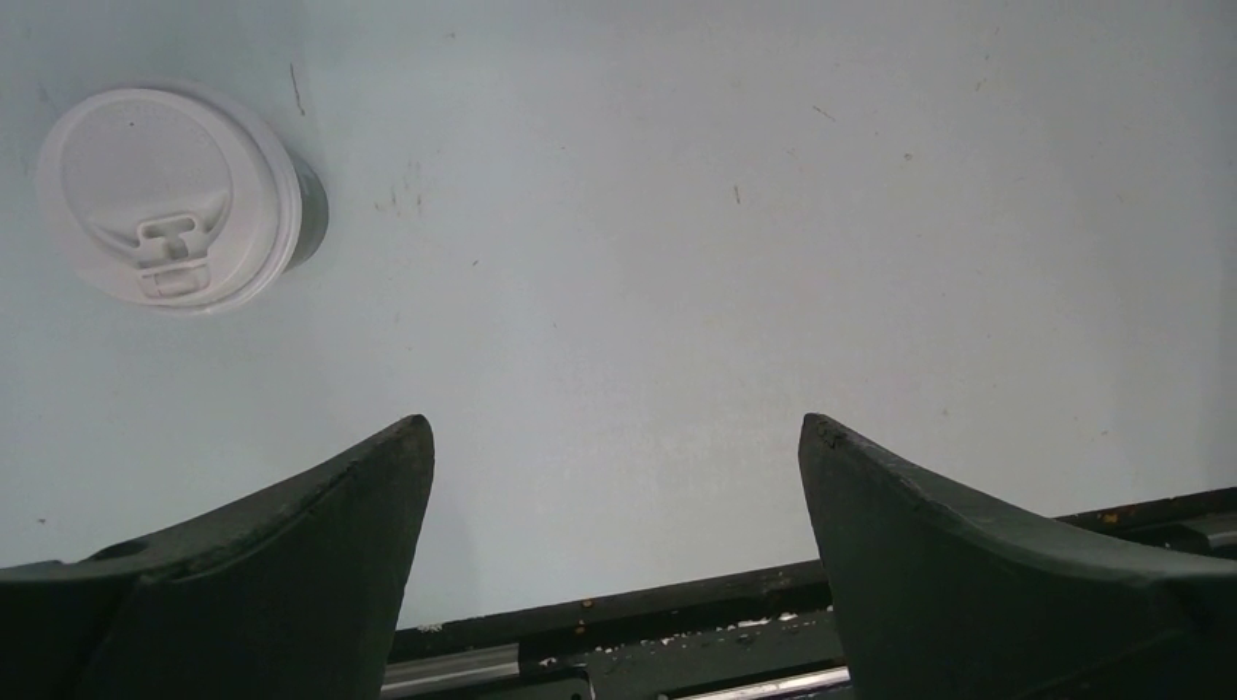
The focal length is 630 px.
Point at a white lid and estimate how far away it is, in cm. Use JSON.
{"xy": [169, 200], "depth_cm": 23.3}
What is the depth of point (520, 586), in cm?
38.8
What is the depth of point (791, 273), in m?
0.371
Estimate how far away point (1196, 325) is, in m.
0.410
